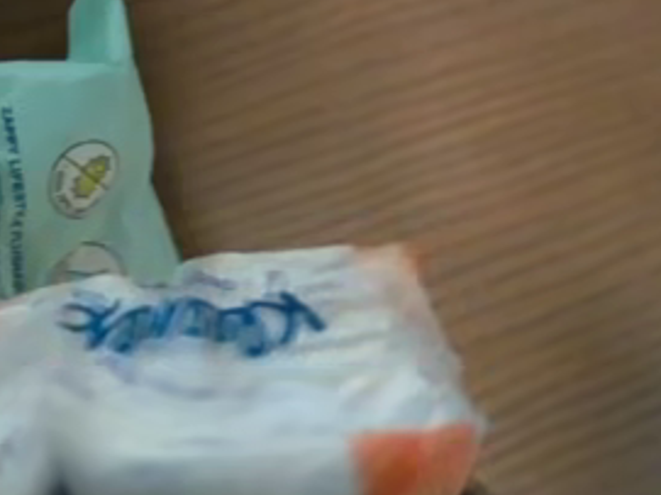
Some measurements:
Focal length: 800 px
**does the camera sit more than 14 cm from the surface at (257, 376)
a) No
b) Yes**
a)

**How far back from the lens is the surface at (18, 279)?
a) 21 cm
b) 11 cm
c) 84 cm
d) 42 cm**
b)

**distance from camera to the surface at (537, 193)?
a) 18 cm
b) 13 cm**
a)

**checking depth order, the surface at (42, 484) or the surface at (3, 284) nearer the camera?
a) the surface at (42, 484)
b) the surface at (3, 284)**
a)

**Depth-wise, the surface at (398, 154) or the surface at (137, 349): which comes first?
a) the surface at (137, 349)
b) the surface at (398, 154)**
a)

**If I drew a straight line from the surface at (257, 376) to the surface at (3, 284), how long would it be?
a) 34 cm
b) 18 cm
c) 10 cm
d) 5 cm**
d)

